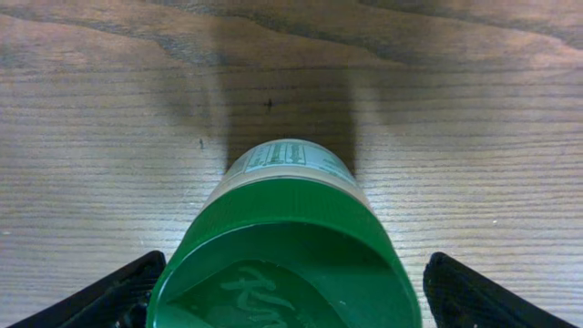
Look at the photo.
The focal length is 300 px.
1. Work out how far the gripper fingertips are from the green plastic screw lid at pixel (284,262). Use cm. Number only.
2.8
